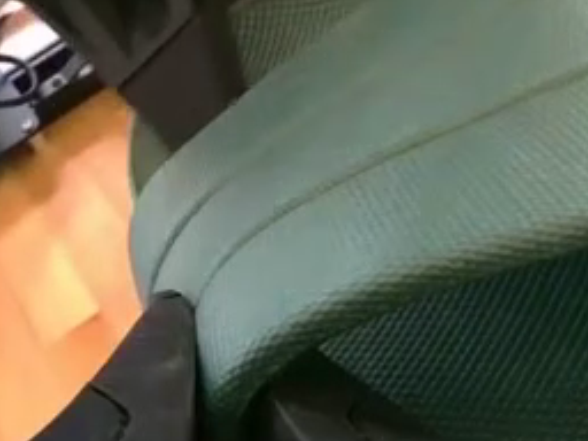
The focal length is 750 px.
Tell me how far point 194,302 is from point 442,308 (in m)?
0.05

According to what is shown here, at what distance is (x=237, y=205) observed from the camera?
0.10m

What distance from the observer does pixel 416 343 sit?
132 millimetres

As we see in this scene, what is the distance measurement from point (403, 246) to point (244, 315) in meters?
0.02

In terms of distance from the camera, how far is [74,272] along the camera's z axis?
0.50 m

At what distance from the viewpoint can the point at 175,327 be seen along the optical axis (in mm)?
90

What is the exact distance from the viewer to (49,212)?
1.768 feet

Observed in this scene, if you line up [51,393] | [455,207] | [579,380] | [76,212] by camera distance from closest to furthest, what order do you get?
[455,207], [579,380], [51,393], [76,212]

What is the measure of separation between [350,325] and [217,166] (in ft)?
0.12

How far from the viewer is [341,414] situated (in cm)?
7.0

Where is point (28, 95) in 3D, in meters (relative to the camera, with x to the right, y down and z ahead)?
(-0.222, -0.106, 0.594)

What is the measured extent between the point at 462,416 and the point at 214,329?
5.6 cm

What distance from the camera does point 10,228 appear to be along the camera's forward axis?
0.54 meters

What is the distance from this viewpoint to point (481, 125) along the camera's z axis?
0.09m

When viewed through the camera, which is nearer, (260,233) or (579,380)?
(260,233)

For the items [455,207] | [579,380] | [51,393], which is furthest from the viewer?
[51,393]

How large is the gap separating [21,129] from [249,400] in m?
0.55

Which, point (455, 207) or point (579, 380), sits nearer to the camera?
point (455, 207)

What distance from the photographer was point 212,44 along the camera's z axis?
14.6cm

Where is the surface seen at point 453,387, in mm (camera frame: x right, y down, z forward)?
(25, 27, 129)

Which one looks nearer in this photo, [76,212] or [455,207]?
[455,207]

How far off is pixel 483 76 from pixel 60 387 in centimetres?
40.6

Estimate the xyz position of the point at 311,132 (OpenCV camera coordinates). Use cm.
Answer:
(0.2, -1.2, 10.3)
